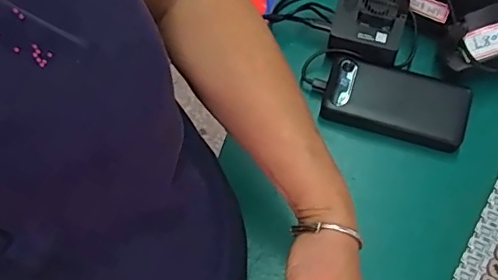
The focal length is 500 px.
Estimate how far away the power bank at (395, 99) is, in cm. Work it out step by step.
Endpoints: (326, 84), (467, 123)
Physical size ≈ 16.2 cm
Size in the image = √((467 - 326)² + (123 - 84)²) = 146 px
Depth = focal length × physical size / size in the image = 500 × 16.2 / 146 = 55.5 cm
